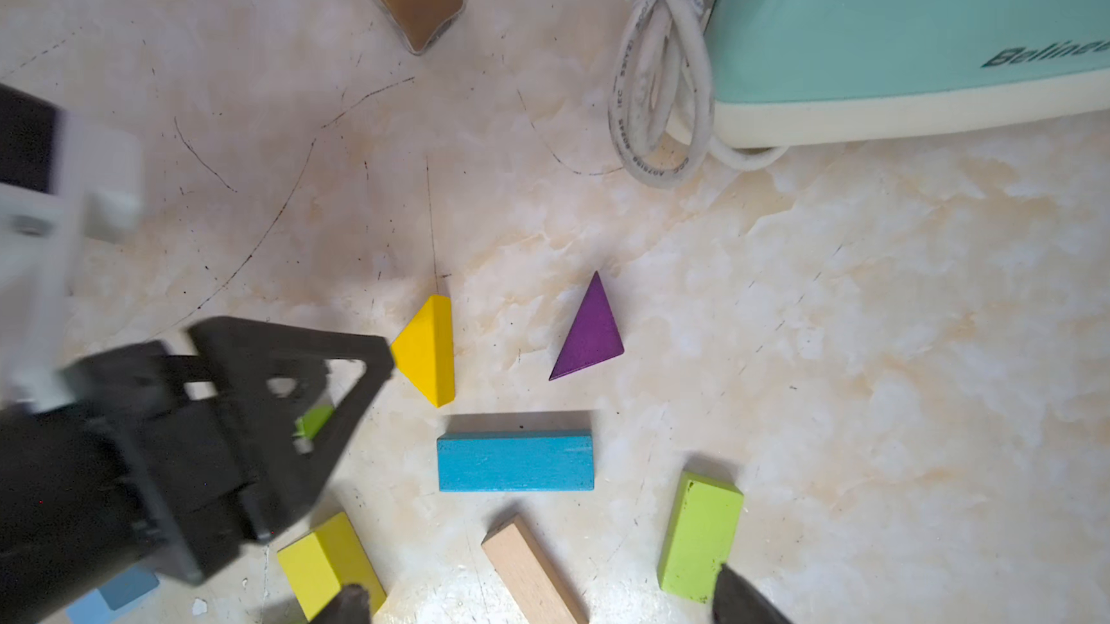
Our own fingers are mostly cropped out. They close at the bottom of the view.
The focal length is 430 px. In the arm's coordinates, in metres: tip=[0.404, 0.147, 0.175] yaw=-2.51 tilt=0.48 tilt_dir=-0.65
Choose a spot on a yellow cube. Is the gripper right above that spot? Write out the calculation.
Yellow cube: at (323, 563)
Where the gripper would land: (585, 459)
Error right in the picture ≈ -0.149 m
Error up in the picture ≈ -0.060 m
Picture right, in the arm's axes = (cos(yaw), sin(yaw)) = (cos(-2.51), sin(-2.51)) = (-0.807, -0.590)
Picture up, in the arm's axes = (-sin(yaw), cos(yaw)) = (0.590, -0.807)
Move = error right * picture right + error up * picture up = -0.149 * (-0.807, -0.590) + (-0.060) * (0.590, -0.807) = (0.085, 0.136) m
Goal = tip + move = (0.404, 0.147) + (0.085, 0.136) = (0.489, 0.283) m
Length of the move = sqrt(0.085^2 + 0.136^2) = 0.160 m
Lined up (within 0.02 m)? 0.160 >= 0.02, so no
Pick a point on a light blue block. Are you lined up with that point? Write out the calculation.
Light blue block: at (481, 459)
Where the gripper would land: (585, 459)
Error right in the picture ≈ -0.059 m
Error up in the picture ≈ -0.003 m
Picture right, in the arm's axes = (cos(yaw), sin(yaw)) = (cos(-2.51), sin(-2.51)) = (-0.807, -0.590)
Picture up, in the arm's axes = (-sin(yaw), cos(yaw)) = (0.590, -0.807)
Move = error right * picture right + error up * picture up = -0.059 * (-0.807, -0.590) + (-0.003) * (0.590, -0.807) = (0.046, 0.037) m
Goal = tip + move = (0.404, 0.147) + (0.046, 0.037) = (0.450, 0.184) m
Length of the move = sqrt(0.046^2 + 0.037^2) = 0.059 m
Lined up (within 0.02 m)? 0.059 >= 0.02, so no
